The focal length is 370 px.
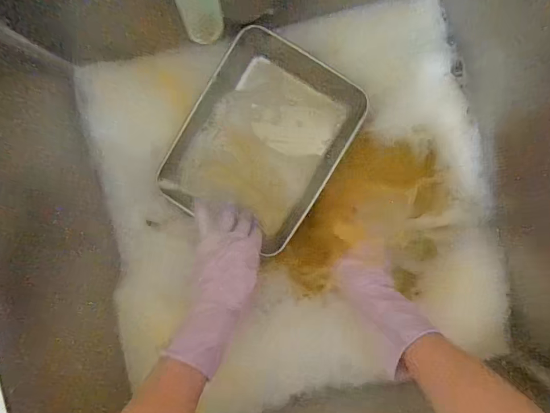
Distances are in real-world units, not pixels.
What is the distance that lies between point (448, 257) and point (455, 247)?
0.68 inches

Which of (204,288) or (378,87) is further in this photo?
(378,87)

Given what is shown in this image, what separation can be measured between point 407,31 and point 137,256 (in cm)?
48.0

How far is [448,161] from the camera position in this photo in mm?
503

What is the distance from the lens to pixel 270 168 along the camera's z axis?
546 mm

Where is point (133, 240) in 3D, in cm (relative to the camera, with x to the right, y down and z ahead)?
(-19.9, 4.8, 53.0)

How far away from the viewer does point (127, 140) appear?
1.728 ft

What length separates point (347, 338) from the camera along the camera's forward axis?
1.633ft

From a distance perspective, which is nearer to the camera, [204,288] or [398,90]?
[204,288]

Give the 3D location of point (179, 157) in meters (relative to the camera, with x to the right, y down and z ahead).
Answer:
(-0.130, -0.066, 0.515)

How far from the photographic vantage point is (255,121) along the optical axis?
1.783 ft

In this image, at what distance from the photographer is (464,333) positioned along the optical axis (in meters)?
0.488

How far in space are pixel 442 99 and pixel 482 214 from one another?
0.160 meters

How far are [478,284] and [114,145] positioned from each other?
0.524 meters

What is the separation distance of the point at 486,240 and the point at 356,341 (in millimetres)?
217

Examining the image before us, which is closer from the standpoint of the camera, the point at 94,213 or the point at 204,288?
the point at 204,288

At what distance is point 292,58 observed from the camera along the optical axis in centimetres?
52.7

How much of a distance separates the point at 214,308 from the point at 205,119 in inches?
10.35

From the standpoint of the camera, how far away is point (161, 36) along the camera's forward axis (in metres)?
0.507

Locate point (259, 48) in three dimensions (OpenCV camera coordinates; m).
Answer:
(-0.022, -0.218, 0.522)

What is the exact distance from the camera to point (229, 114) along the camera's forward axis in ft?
1.761
